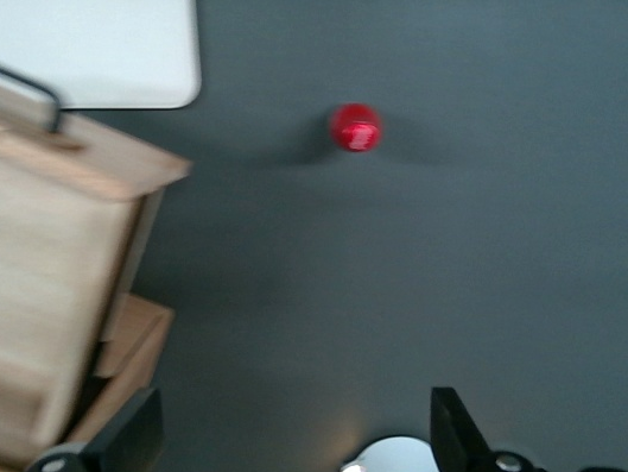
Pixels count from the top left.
Okay, point (378, 82) versus point (184, 400): which one's closer to the camera?
1) point (378, 82)
2) point (184, 400)
1) point (378, 82)

How far is point (553, 182) located from point (378, 82)?
1) 27 centimeters
2) 16 centimeters
1) 27 centimeters

What is the distance between the camera and point (553, 182)?
1) 599 centimeters
2) 130 centimeters
3) 61 centimeters
4) 279 centimeters
3) 61 centimeters

How far away does point (189, 190) sit from the point where this was shot?
1) 134 centimeters
2) 61 centimeters
2) 61 centimeters

Could you estimate how far point (551, 316) is from the camera?
1) 103 centimeters
2) 244 centimeters
3) 67 centimeters
4) 158 centimeters
3) 67 centimeters

